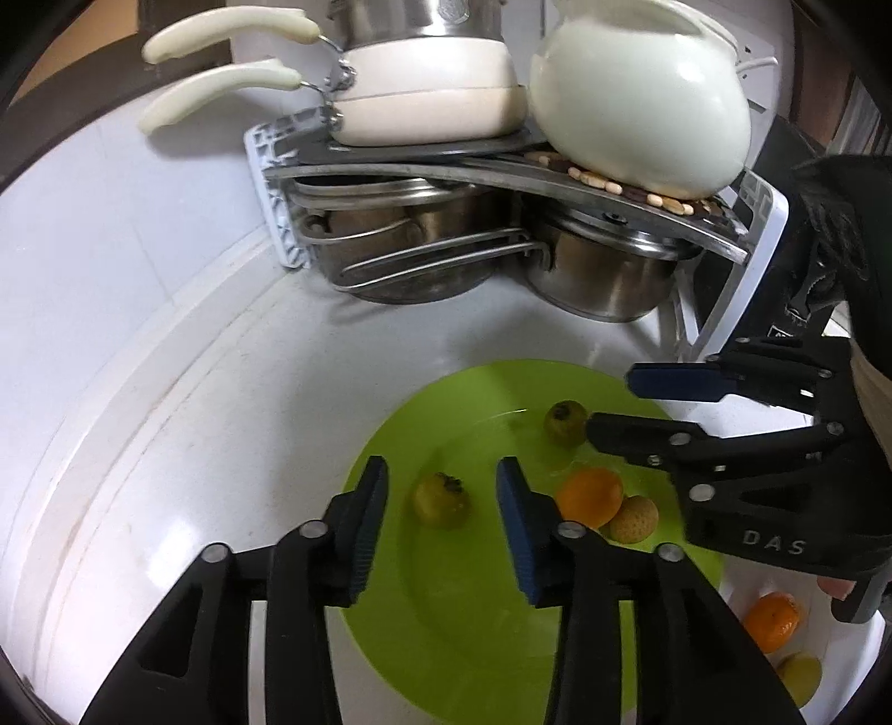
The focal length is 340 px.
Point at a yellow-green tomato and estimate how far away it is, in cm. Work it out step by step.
Location: (441, 502)
Endpoints: (412, 500), (470, 500)
Size in pixels = 470 − 412 = 58 px
Real size ≈ 2.8 cm
Distance from the camera = focal length × real size ÷ size in pixels = 340 × 2.8 ÷ 58 = 16.4 cm
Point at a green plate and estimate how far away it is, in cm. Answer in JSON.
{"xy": [444, 625], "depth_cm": 13.6}
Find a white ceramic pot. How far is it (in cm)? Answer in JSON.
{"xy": [630, 124], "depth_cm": 12.1}
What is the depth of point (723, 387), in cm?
11.7
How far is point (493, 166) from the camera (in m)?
0.185
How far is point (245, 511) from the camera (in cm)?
18.0
